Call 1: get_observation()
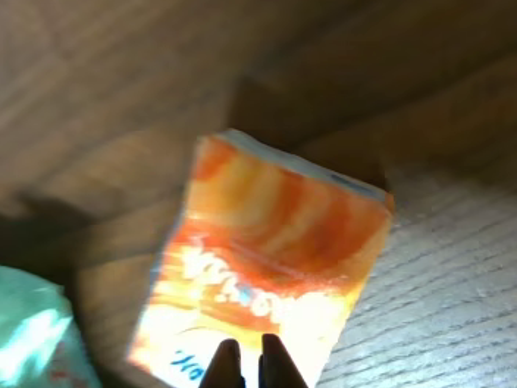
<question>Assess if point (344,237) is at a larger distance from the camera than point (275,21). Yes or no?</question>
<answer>no</answer>
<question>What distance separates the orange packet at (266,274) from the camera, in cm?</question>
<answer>12.0 cm</answer>
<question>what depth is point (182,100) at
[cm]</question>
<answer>15.2 cm</answer>
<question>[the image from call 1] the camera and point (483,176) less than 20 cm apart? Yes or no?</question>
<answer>yes</answer>
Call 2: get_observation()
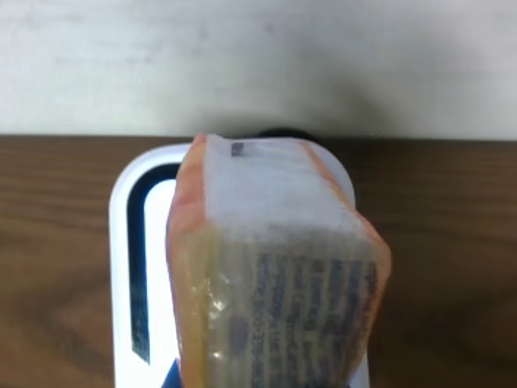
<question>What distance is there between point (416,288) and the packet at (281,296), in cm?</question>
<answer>19.4 cm</answer>
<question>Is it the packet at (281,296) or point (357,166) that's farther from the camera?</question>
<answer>point (357,166)</answer>
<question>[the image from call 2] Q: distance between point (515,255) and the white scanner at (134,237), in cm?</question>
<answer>19.4 cm</answer>
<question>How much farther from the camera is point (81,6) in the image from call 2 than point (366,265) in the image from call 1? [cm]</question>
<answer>7.3 cm</answer>
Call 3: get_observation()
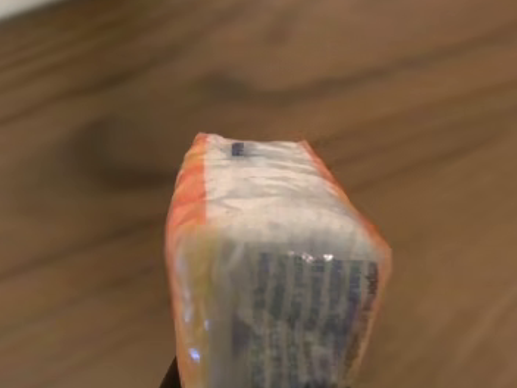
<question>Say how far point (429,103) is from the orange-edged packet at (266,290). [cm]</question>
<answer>22.6 cm</answer>
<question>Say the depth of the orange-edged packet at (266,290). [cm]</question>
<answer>6.2 cm</answer>
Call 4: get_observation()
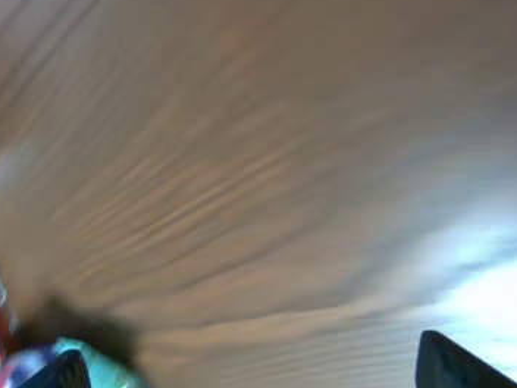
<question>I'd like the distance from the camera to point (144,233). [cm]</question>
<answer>27.5 cm</answer>
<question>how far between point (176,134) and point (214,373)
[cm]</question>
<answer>15.7 cm</answer>
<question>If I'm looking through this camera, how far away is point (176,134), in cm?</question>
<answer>23.1 cm</answer>
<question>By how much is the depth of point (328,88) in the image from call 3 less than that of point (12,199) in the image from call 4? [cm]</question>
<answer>9.2 cm</answer>
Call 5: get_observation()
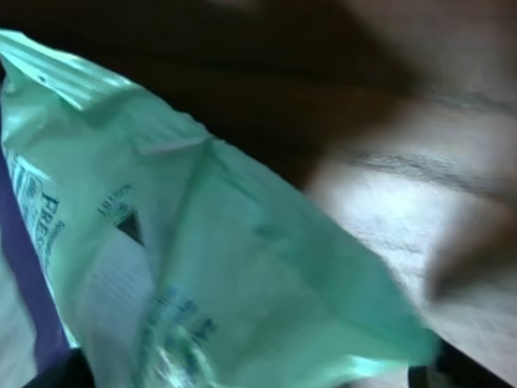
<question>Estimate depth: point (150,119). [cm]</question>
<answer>9.2 cm</answer>
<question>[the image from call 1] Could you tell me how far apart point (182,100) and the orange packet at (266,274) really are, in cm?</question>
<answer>6.5 cm</answer>
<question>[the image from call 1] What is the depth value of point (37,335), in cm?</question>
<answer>13.4 cm</answer>
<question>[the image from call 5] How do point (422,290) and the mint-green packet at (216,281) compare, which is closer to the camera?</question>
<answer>the mint-green packet at (216,281)</answer>
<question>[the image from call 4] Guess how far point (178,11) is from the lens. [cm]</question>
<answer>20.2 cm</answer>
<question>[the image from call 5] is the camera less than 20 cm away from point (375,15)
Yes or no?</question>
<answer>yes</answer>
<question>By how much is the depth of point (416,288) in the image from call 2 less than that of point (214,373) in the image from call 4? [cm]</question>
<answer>6.0 cm</answer>
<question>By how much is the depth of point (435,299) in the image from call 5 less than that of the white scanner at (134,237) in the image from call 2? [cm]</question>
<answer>5.2 cm</answer>
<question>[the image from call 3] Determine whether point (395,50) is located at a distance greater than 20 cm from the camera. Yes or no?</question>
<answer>yes</answer>
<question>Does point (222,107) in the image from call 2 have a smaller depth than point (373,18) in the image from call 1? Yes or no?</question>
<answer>no</answer>
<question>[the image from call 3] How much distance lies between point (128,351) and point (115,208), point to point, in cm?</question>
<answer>6.3 cm</answer>
